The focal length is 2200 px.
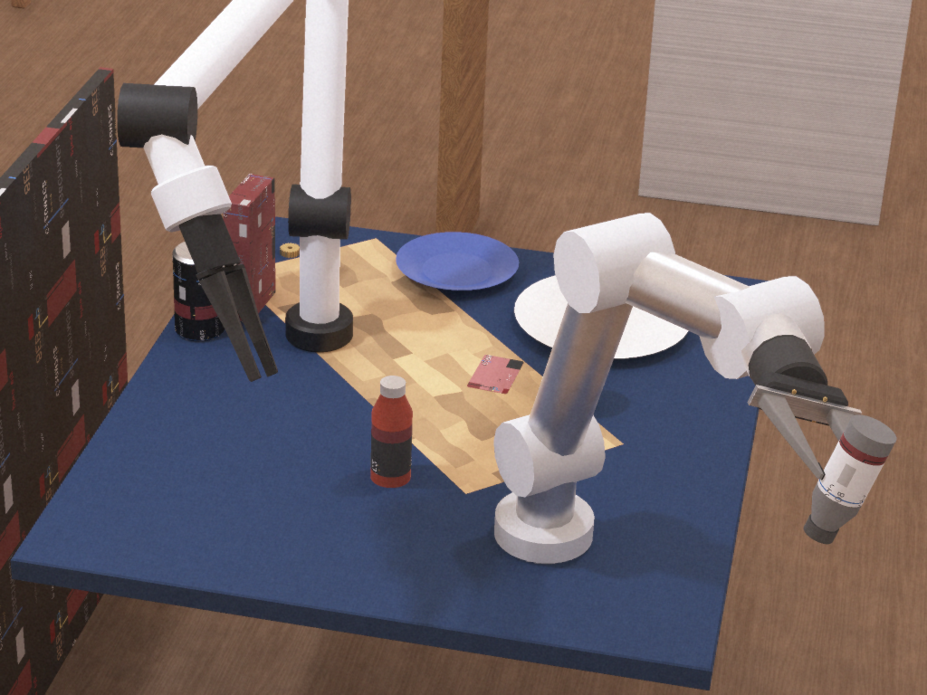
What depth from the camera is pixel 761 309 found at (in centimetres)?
220.4

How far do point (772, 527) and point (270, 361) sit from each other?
5.118ft

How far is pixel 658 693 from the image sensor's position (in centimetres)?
330.8

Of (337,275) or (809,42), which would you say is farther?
(809,42)

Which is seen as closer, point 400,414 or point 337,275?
point 400,414

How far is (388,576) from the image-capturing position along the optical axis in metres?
2.474

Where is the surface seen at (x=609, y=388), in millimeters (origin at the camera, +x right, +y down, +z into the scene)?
(189, 53, 2844)

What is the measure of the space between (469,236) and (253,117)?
1.973 meters

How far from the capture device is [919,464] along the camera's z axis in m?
3.880

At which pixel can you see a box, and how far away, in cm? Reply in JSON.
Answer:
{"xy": [254, 233], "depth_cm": 290.5}

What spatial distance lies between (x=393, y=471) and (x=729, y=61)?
7.128ft

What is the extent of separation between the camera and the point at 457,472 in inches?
104.76

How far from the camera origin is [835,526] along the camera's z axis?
6.621 feet

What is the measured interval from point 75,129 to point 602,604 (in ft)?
3.584

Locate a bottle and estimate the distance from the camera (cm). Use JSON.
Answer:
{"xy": [391, 434], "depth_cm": 259.0}

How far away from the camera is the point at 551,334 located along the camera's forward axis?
9.649 ft

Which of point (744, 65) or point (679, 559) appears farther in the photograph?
point (744, 65)

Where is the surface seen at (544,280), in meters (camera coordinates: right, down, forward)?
(0.112, -0.093, 3.052)

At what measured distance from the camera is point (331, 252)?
2844mm
